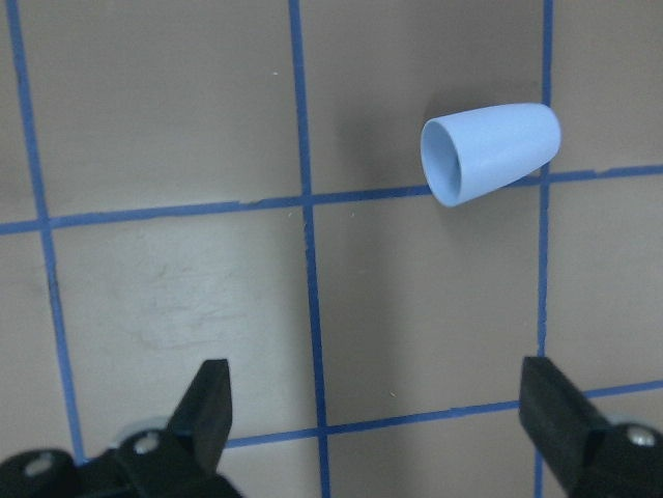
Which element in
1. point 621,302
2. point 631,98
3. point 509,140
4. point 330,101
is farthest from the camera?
point 621,302

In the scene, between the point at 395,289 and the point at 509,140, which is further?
the point at 395,289

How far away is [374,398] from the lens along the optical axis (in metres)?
0.50

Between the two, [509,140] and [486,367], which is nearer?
[509,140]

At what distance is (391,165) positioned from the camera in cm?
46.6

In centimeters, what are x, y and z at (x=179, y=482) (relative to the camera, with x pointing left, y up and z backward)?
(2.7, -3.9, -8.1)

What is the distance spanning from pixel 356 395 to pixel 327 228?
0.579ft

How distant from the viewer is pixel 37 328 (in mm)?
450

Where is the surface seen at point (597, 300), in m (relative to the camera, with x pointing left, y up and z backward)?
(-0.275, -0.057, -0.517)

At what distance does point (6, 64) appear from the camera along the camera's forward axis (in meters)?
0.41

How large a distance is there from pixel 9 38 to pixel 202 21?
162mm

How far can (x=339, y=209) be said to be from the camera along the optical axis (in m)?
0.47

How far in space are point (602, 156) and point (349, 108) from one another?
263 mm

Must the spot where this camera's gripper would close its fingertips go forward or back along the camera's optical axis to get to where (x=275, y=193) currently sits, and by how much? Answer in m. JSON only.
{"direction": "forward", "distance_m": 0.297}

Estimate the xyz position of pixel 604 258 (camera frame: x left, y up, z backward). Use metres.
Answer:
(-0.279, -0.012, -0.510)

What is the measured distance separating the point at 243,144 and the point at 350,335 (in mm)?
213

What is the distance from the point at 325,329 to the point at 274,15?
0.973ft

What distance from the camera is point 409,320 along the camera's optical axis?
494 mm

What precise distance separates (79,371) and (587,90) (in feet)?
1.85

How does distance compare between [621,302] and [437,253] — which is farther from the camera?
[621,302]

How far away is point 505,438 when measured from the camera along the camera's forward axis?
1.743 ft

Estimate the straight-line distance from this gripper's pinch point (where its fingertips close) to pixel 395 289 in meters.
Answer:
0.33

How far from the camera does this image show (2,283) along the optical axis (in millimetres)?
440

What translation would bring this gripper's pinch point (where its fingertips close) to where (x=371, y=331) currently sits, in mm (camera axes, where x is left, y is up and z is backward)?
(-20, -47, -332)

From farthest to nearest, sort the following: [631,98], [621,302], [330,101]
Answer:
1. [621,302]
2. [631,98]
3. [330,101]

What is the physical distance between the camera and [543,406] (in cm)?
12.7

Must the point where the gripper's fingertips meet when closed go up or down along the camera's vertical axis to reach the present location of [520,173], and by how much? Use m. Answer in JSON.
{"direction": "up", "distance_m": 0.103}
